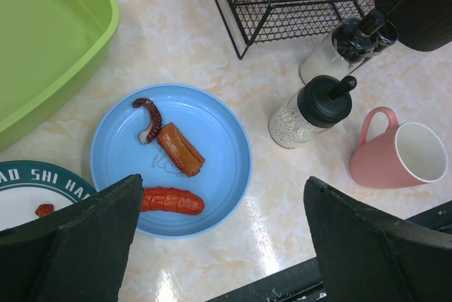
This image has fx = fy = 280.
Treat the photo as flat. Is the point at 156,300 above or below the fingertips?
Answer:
below
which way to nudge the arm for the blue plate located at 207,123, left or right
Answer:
left
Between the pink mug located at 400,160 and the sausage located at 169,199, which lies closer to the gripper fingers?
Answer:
sausage
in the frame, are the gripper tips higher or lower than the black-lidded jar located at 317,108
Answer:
lower
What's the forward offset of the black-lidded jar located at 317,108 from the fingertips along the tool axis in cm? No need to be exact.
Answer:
16
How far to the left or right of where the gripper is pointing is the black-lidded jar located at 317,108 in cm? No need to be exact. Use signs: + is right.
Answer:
11
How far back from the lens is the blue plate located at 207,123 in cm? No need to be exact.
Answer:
39
